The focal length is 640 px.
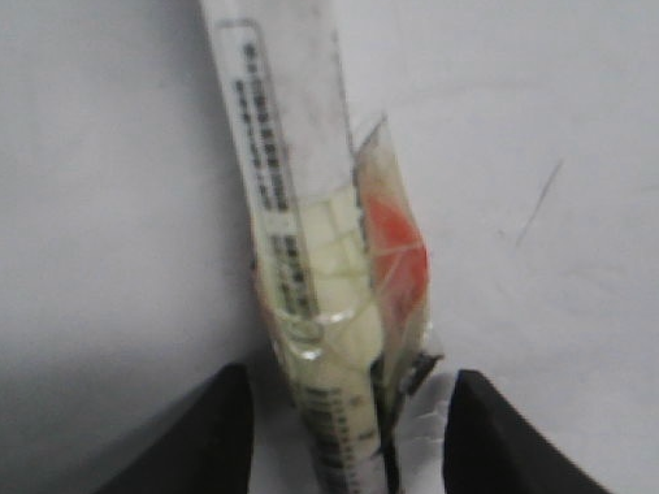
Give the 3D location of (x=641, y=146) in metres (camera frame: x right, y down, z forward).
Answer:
(0.060, -0.019, 0.122)

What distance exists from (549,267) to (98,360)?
88mm

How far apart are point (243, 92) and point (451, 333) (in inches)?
2.93

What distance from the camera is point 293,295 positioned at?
3.52 inches

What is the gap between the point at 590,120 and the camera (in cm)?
11.9

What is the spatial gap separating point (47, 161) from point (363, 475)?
0.072 m

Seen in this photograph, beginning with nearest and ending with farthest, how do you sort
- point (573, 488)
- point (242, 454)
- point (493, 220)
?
point (573, 488) < point (242, 454) < point (493, 220)

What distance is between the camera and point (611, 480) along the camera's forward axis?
0.155m

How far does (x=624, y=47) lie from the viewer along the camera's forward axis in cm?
11.4

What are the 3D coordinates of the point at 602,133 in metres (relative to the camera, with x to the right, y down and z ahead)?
(0.052, -0.022, 0.120)

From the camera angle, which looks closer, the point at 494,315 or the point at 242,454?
the point at 242,454

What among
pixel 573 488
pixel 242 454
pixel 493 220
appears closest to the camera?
pixel 573 488

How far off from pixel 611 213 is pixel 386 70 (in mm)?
55

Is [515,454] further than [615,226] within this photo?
No

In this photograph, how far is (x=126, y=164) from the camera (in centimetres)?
10.9

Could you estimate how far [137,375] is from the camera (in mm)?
119

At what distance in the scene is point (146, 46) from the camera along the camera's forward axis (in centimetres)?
10.2

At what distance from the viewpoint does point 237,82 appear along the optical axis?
77mm

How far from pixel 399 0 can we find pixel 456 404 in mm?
67

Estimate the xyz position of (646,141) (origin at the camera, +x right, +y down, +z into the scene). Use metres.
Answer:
(0.061, -0.020, 0.122)

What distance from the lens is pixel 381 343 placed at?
0.098 meters

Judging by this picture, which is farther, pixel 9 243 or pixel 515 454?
pixel 9 243
